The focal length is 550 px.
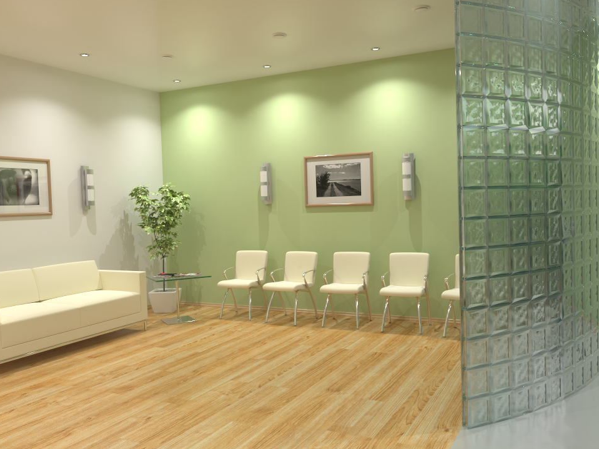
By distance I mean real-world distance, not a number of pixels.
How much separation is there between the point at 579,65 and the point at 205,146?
546 cm

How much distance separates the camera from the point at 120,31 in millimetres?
5693

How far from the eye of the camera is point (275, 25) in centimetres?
564

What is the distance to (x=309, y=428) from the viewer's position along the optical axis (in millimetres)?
3763

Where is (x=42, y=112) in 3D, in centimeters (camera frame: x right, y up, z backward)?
(-318, 138, -686)

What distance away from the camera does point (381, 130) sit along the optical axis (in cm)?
712

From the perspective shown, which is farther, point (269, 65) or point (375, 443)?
point (269, 65)

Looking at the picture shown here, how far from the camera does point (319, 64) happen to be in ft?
23.9

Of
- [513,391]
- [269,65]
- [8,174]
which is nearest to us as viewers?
[513,391]

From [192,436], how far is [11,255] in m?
3.97

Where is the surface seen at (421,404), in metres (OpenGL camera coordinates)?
(0.92, -1.35, -4.15)

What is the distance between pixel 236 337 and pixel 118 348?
1.31 m

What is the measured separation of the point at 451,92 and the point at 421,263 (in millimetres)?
2114

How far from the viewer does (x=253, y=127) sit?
799cm

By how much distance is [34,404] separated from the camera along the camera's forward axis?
14.4 feet

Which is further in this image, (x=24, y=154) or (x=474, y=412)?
(x=24, y=154)

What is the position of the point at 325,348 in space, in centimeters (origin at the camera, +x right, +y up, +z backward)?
(27, -131, -581)

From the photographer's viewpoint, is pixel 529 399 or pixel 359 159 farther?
pixel 359 159

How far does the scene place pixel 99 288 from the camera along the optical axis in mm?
7096

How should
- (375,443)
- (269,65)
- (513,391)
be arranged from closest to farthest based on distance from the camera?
(375,443), (513,391), (269,65)

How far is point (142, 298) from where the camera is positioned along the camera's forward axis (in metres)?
6.89

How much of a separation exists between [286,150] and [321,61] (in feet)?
4.36

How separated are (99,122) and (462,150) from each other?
566 cm
